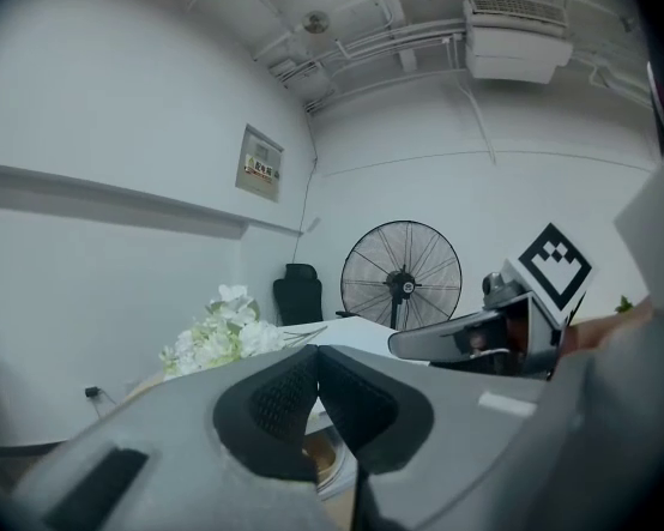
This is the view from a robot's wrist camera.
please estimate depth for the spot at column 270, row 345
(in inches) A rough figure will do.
6 inches.
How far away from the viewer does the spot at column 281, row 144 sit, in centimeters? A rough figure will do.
144 centimeters.
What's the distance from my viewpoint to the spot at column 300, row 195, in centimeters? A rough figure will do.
175 centimeters.
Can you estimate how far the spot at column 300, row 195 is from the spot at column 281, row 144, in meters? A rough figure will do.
0.54 meters.
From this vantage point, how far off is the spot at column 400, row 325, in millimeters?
1163 millimeters.
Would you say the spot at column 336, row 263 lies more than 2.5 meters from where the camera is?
No.
